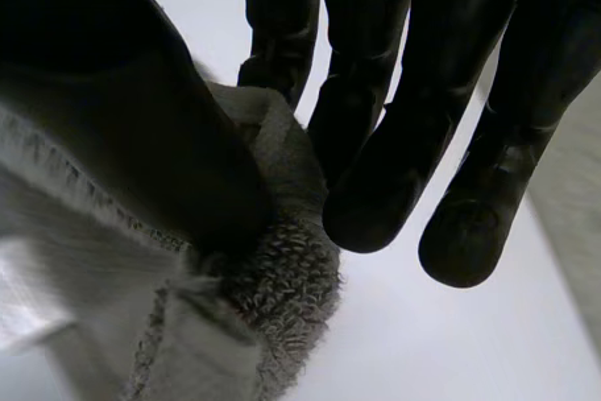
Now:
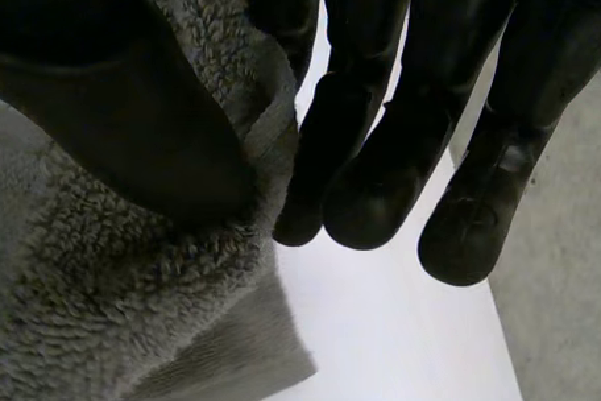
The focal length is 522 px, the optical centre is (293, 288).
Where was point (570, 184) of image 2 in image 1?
out of view
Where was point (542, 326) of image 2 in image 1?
out of view
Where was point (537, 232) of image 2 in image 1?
out of view
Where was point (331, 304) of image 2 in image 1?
[431, 365]
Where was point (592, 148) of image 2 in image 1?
out of view
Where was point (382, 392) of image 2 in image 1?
out of view
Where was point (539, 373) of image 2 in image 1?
out of view
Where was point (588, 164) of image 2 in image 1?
out of view
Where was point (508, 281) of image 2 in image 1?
out of view
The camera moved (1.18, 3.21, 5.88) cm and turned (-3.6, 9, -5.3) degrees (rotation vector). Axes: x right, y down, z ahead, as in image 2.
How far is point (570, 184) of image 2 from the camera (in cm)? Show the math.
Same point in image 1: out of view, so can't triangulate
Depth by eye ≈ 53.4 cm
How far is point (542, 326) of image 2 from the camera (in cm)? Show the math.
Same point in image 1: out of view, so can't triangulate
Depth by eye ≈ 56.5 cm
